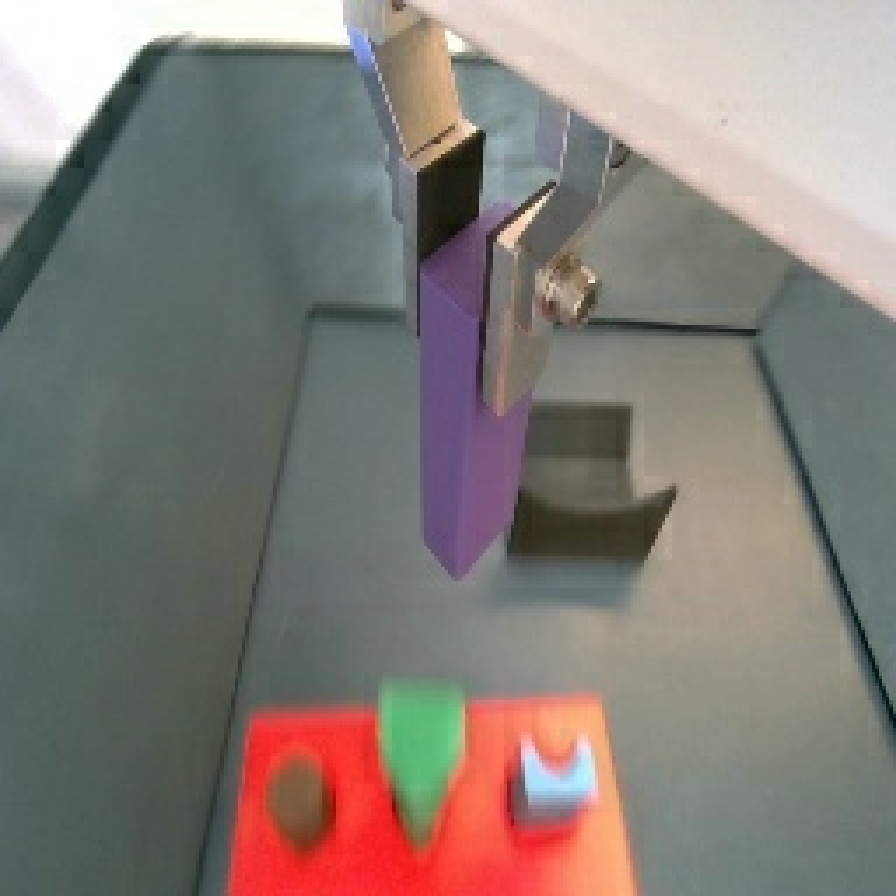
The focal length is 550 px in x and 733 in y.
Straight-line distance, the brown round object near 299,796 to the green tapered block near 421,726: 8 cm.
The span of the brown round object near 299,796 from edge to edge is 4 cm.
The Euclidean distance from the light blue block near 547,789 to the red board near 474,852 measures 6 cm.
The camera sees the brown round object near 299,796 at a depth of 28 cm.
